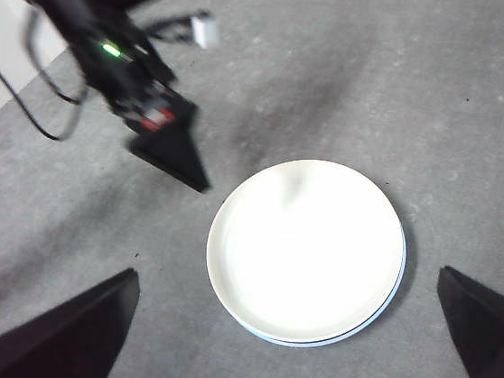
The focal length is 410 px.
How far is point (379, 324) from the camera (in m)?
0.386
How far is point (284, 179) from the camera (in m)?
0.484
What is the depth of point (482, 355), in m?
0.098
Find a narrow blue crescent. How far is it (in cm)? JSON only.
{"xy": [400, 278], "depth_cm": 38.7}
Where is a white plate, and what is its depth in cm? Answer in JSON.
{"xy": [306, 248], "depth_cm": 44.4}
